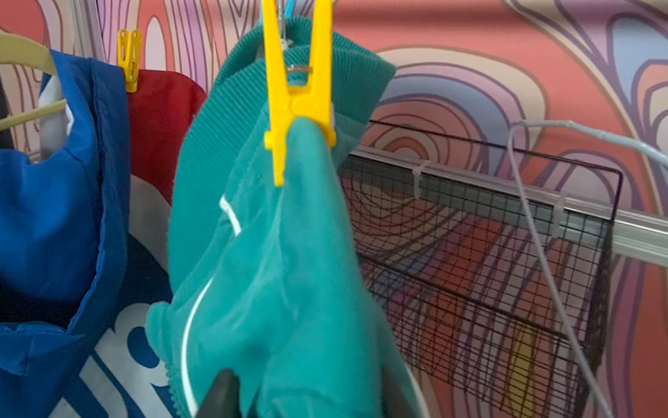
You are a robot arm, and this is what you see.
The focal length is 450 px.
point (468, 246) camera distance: 54.6 centimetres
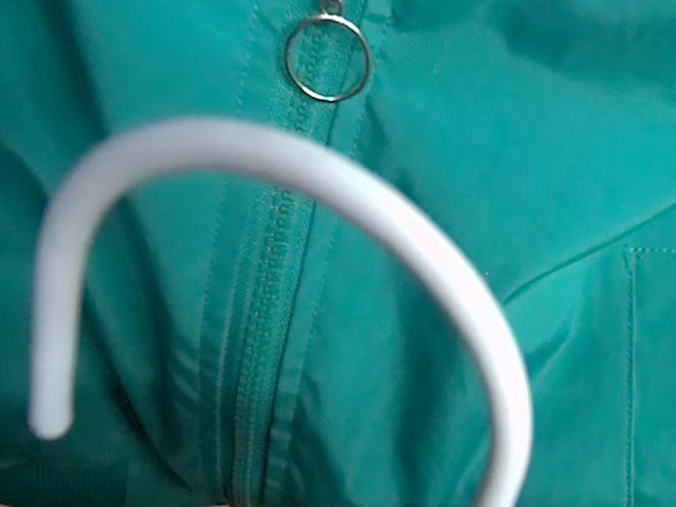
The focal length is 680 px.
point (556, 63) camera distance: 14.6 centimetres
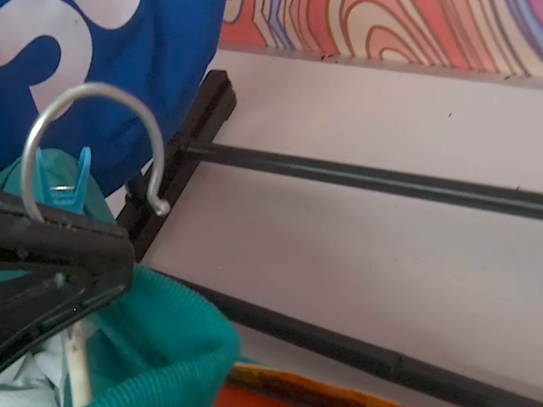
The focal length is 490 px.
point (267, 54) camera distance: 70.5 centimetres
